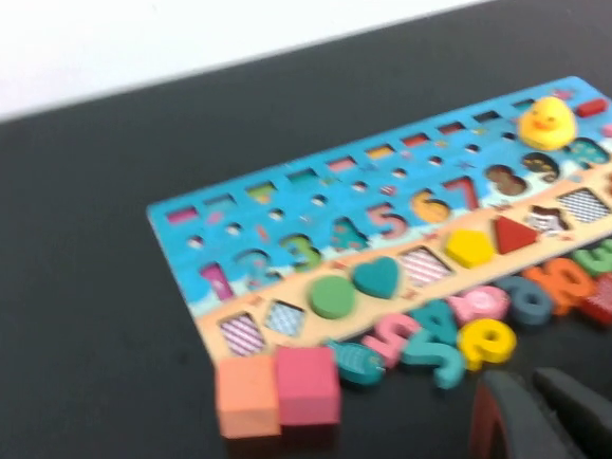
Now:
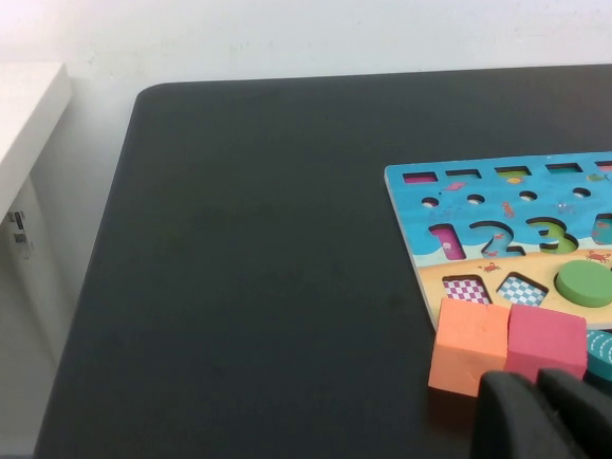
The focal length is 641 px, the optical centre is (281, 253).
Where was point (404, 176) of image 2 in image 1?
[167, 215]
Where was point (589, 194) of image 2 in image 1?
[325, 199]
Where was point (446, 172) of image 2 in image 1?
[204, 203]
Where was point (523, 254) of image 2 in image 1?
[280, 278]
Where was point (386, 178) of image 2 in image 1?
[151, 221]
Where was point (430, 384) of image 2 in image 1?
[226, 436]
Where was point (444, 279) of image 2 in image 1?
[220, 322]
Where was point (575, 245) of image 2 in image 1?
[319, 257]
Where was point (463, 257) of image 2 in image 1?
[232, 295]
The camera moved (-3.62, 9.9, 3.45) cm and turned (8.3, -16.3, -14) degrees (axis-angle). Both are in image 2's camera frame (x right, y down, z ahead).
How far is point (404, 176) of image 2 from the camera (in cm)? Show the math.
In image 1: (167, 215)
Lens distortion: small
Without the rotation = (167, 215) rotated by (-8.3, 16.3, 14) degrees = (350, 304)
Shift in y = 304 - 176 = 128 px
Pixels from centre = 304 - 253 = 51 px
Depth = (focal length · move down - pixels from centre · move ahead) / shift = (641 · 9.9 - 51 · 3.45) / 128 = (6345.9 - 175.95) / 128 = 6169.95 / 128 = 48.2 cm
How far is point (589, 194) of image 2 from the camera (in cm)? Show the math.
In image 1: (325, 199)
Lens distortion: small
Without the rotation = (325, 199) rotated by (-8.3, 16.3, 14) degrees = (517, 328)
Shift in y = 328 - 194 = 134 px
Pixels from centre = 328 - 253 = 75 px
Depth = (focal length · move down - pixels from centre · move ahead) / shift = (641 · 9.9 - 75 · 3.45) / 134 = (6345.9 - 258.75) / 134 = 6087.15 / 134 = 45.4 cm
